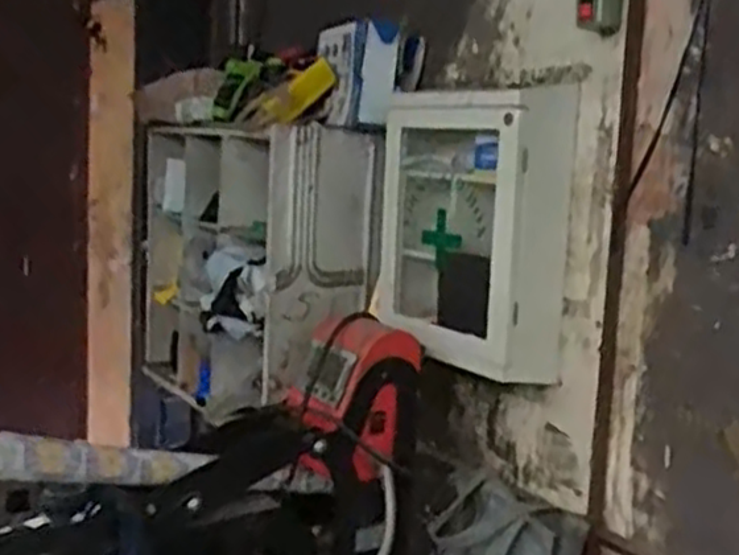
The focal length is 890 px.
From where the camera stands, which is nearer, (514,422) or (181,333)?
(514,422)

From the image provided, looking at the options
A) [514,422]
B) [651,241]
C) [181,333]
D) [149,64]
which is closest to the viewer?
[651,241]

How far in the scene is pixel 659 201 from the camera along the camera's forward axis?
44.59 inches

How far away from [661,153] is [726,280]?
17.6cm

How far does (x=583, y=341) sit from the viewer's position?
49.43 inches

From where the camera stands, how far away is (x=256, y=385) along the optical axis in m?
1.604

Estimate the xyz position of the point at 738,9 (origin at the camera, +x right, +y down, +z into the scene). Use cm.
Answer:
(42.6, -30.8, 102.8)

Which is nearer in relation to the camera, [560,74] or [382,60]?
[560,74]

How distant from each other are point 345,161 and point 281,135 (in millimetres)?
120

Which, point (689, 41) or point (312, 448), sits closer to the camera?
point (689, 41)

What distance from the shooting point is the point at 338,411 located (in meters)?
1.247

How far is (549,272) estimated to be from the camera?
126.5cm

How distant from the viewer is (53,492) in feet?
3.647

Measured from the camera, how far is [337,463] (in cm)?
130.6

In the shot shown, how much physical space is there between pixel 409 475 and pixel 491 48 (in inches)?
25.62

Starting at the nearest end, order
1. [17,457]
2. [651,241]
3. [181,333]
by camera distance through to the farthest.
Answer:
[17,457] → [651,241] → [181,333]

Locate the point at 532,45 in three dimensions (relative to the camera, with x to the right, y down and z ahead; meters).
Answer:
(0.233, -0.331, 1.275)

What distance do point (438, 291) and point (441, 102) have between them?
0.917 feet

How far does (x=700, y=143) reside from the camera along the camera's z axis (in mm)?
1074

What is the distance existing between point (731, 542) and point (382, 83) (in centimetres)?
84.8

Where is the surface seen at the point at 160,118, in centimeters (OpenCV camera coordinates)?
(-42.7, -32.5, 182.6)

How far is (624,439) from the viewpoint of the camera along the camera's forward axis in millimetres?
1203

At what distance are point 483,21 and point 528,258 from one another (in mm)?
384
